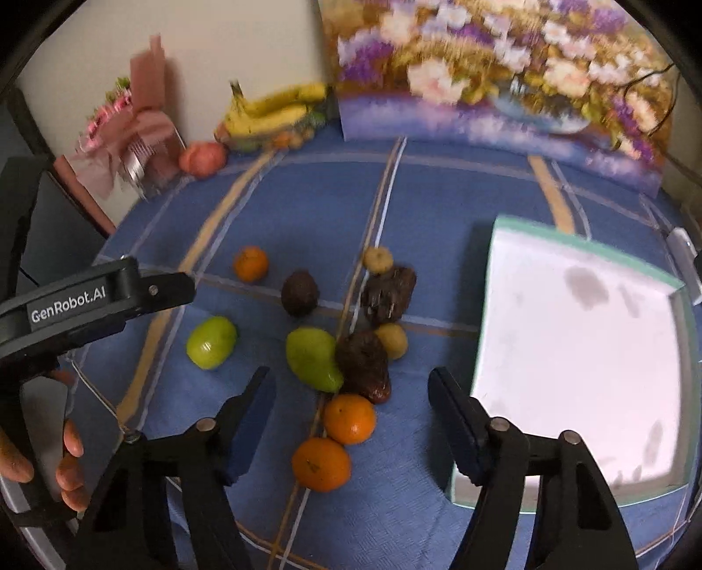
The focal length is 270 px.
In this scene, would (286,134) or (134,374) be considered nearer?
(134,374)

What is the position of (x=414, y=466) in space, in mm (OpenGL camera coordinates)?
(44, -113, -155)

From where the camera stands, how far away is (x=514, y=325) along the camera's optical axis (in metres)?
0.185

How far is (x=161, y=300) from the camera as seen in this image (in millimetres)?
102

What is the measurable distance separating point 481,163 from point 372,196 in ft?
0.524

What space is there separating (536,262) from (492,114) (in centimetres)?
23.6

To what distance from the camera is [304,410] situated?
189 mm

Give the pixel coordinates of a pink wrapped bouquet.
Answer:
(131, 131)

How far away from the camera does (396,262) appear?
23.8 centimetres

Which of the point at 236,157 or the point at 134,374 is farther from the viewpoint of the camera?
the point at 236,157

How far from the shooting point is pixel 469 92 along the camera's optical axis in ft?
0.848

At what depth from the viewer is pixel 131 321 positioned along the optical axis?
0.910 ft

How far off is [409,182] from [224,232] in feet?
0.776

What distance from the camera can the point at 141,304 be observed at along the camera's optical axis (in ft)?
0.292

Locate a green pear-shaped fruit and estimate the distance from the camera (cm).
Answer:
(313, 359), 17.8 cm

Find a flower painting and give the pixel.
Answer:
(504, 74)

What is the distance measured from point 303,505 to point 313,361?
110 millimetres

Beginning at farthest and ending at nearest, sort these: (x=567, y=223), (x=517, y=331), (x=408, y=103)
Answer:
(x=408, y=103), (x=567, y=223), (x=517, y=331)

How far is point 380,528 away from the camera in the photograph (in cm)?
13.5

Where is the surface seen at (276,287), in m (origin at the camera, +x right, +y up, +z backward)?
(-0.070, 0.013, -0.251)
